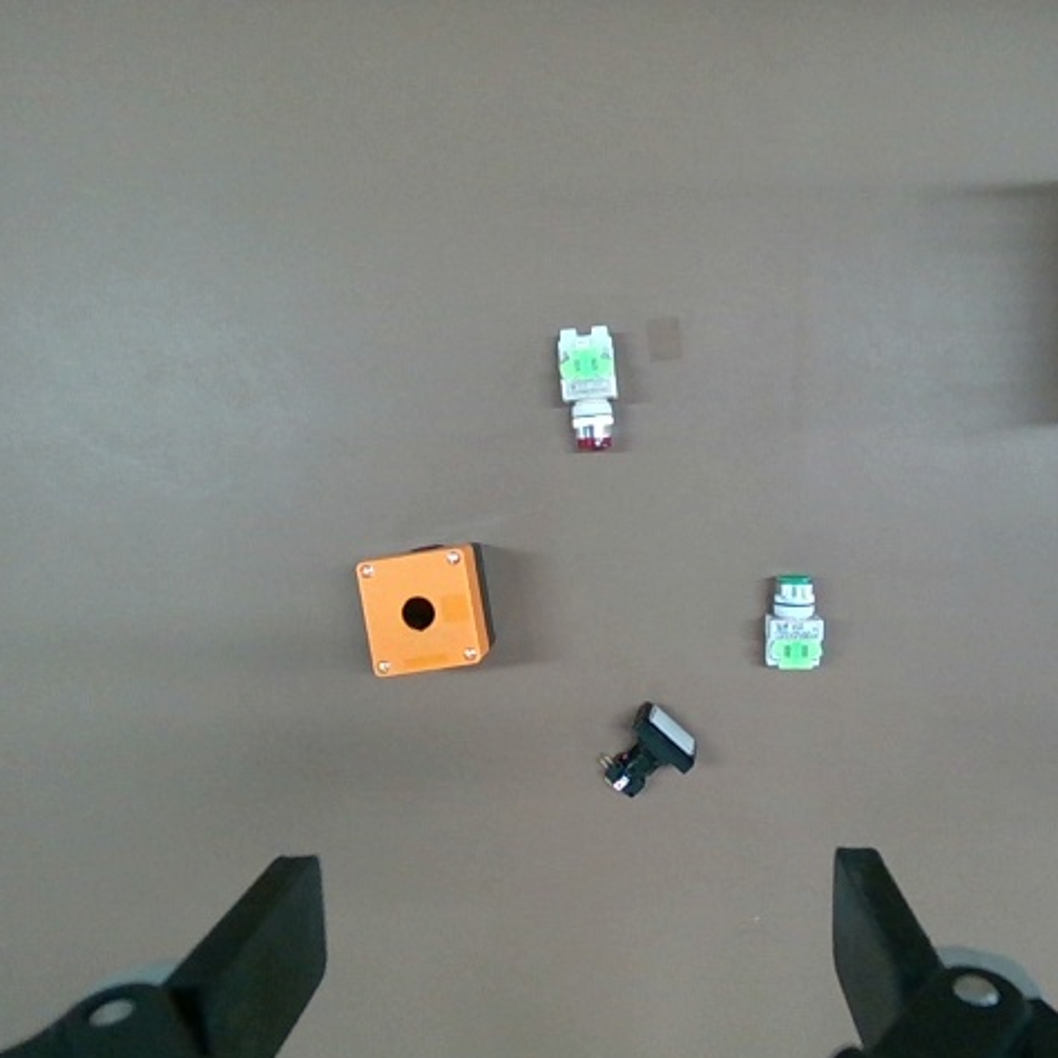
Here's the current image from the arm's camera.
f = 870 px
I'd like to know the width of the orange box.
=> 7.9 cm
